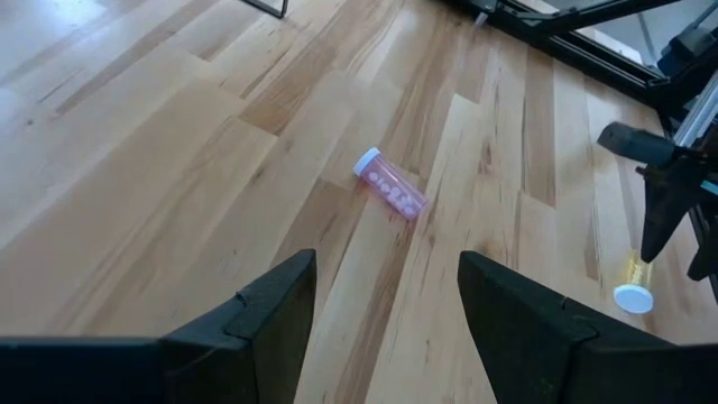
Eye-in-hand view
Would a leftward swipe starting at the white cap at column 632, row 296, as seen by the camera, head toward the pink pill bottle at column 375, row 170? Yes
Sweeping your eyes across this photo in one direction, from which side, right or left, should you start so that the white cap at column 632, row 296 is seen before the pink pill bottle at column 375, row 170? Right
